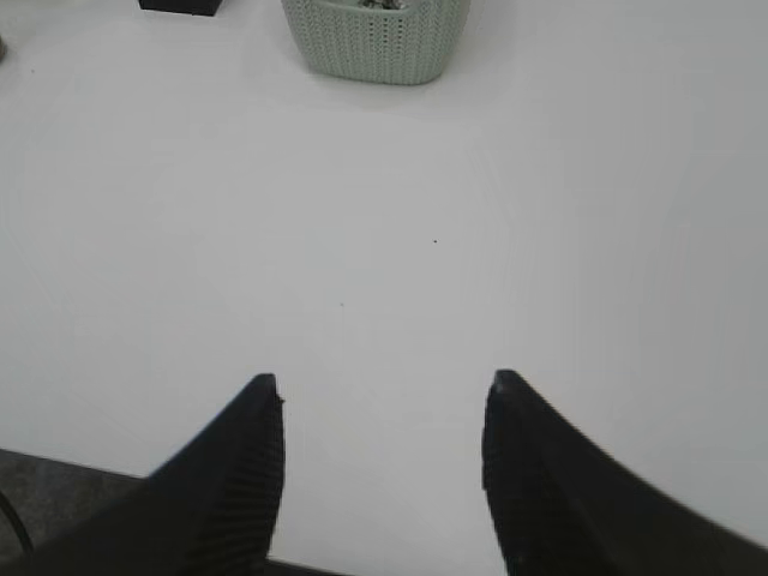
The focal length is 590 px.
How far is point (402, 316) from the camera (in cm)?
37.2
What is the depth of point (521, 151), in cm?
44.8
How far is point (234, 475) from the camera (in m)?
0.085
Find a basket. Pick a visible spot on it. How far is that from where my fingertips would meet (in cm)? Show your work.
Where the fingertips would meet: pixel (381, 388), depth ≈ 12.1 cm
Basket: pixel (375, 47), depth ≈ 44.4 cm
Ahead = object depth − fingertip depth = 44.4 − 12.1 = 32.3 cm
Right of the fingertips ≈ -0.8 cm
Down from the fingertips ≈ -18.9 cm
Distance = √(ahead² + right² + down²) = √(32.3² + (-0.8)² + (-18.9)²) = 37.4 cm
